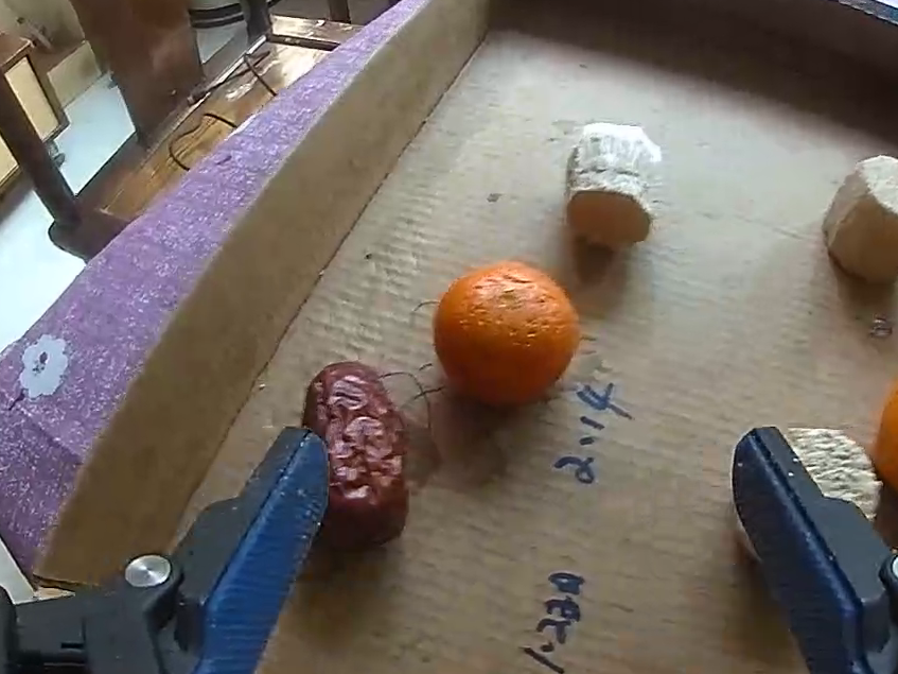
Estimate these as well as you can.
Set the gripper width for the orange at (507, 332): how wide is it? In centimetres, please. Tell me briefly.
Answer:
roughly 3.4 centimeters
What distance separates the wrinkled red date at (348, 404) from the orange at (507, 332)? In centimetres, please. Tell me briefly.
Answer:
Best guess: 3.9 centimeters.
